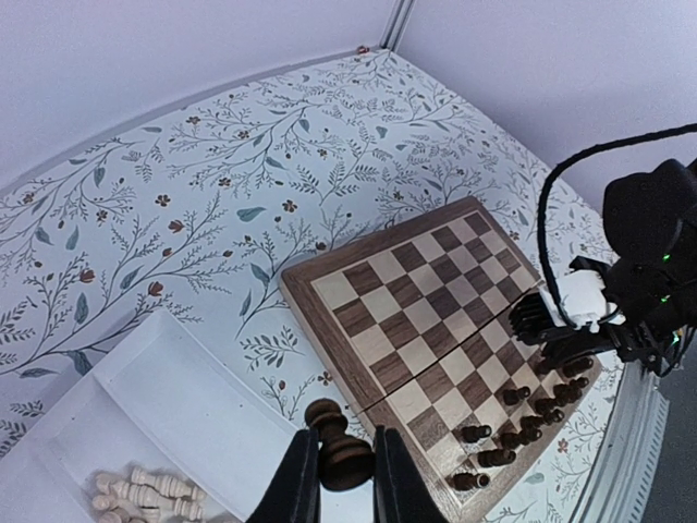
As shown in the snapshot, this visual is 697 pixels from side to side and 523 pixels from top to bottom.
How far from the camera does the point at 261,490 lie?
9.61 inches

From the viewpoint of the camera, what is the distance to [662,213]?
0.537 ft

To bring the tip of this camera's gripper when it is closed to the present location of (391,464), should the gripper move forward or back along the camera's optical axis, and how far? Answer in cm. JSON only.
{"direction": "back", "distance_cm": 2.0}

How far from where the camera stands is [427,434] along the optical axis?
0.925 feet

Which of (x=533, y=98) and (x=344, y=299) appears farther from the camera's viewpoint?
(x=533, y=98)

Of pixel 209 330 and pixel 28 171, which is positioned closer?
pixel 209 330

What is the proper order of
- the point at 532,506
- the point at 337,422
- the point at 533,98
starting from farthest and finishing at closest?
the point at 533,98
the point at 532,506
the point at 337,422

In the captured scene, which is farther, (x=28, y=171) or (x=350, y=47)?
(x=350, y=47)

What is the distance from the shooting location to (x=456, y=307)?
362mm

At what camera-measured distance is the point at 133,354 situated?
0.265m

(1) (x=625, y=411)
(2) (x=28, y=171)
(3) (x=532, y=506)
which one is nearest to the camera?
(3) (x=532, y=506)

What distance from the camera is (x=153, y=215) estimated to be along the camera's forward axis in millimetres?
353

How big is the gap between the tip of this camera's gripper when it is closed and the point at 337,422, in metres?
0.007

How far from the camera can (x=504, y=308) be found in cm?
38.1

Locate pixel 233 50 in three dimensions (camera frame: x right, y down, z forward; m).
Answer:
(-0.171, -0.315, 0.493)

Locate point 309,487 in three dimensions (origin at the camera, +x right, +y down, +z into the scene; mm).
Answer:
(-7, 47, 65)

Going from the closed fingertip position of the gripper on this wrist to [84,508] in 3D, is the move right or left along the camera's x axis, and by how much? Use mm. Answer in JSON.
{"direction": "left", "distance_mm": 183}

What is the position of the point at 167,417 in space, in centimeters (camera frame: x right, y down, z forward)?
(-14.2, 12.8, 25.4)

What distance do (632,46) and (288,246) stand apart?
665mm

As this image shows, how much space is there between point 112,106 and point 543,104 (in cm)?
74.2

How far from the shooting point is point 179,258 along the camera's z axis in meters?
0.337

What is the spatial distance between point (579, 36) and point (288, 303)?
671 mm

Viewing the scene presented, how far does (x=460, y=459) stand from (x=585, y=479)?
7.73 inches

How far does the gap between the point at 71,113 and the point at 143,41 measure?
0.419ft

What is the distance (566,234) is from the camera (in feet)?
1.754

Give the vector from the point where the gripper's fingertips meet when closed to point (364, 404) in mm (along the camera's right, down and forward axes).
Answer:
(15, 67, 189)

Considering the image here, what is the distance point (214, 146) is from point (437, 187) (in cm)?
30.1
